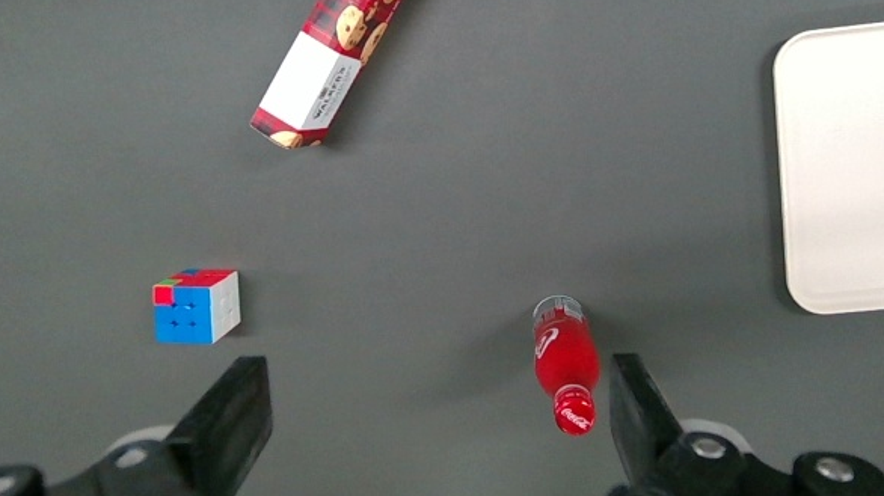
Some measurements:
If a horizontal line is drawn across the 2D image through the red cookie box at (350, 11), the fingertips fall below it.
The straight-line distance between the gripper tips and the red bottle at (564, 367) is 32.8 centimeters.
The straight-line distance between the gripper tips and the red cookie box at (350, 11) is 36.8 centimeters.
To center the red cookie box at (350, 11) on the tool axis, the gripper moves 8.9 centimeters left and 12.7 centimeters up.
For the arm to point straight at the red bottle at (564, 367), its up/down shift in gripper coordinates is 15.3 centimeters down.
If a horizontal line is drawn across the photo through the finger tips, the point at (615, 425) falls below it.
